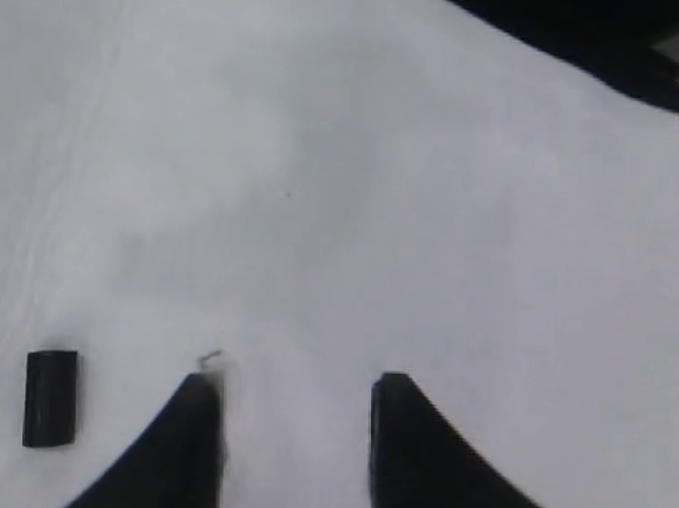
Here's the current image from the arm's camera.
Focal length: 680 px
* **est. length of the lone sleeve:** 34 millimetres.
